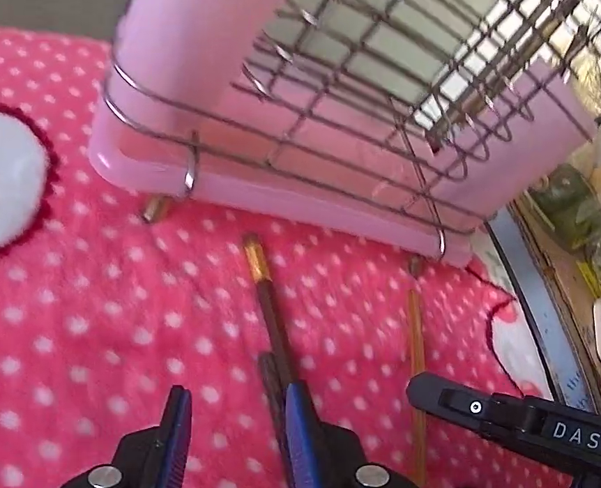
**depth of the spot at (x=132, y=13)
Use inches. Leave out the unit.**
6.0

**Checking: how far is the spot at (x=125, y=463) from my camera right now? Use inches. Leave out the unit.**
3.0

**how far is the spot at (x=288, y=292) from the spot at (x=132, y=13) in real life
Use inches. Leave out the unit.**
6.2

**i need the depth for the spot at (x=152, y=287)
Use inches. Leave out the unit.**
7.3

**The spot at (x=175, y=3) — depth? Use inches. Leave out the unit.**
5.5

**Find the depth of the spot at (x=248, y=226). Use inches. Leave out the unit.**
9.4

